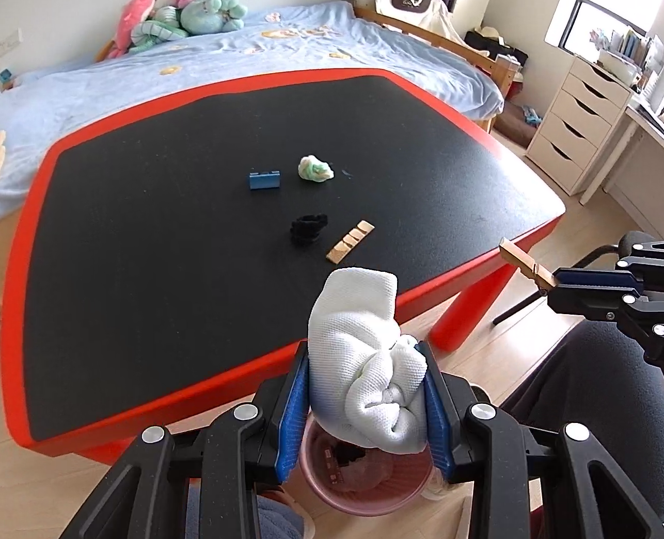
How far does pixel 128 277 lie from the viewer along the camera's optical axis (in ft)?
0.793

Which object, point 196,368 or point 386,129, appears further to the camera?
point 386,129

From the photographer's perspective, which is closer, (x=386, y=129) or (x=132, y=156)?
(x=132, y=156)

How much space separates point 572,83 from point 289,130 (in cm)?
149.0

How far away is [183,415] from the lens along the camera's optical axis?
20.5cm

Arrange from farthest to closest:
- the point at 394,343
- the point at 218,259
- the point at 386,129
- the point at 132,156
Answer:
the point at 386,129
the point at 132,156
the point at 218,259
the point at 394,343

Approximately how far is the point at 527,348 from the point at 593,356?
0.620 meters

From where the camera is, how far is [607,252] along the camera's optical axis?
45.1cm

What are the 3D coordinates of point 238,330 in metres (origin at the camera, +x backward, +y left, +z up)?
(-0.226, 0.070, -0.045)

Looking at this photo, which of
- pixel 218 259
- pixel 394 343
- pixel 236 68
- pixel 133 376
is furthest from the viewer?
pixel 236 68

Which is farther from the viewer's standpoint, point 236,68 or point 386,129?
point 236,68

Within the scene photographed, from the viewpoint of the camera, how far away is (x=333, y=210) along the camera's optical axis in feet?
1.015

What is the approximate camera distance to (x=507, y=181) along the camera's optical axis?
38.2cm

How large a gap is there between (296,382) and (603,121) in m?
1.649

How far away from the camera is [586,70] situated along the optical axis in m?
0.882

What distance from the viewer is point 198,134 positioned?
1.250 feet

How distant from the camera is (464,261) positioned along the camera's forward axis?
285 mm

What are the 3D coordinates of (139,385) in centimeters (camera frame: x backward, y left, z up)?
(-19.0, 14.2, -8.2)

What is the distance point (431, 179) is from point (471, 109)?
26.55 inches

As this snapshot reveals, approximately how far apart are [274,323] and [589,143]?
5.325 feet

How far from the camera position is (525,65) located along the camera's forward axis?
5.162ft

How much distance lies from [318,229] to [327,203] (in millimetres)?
55

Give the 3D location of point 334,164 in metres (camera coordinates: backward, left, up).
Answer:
(-0.356, -0.001, 0.122)
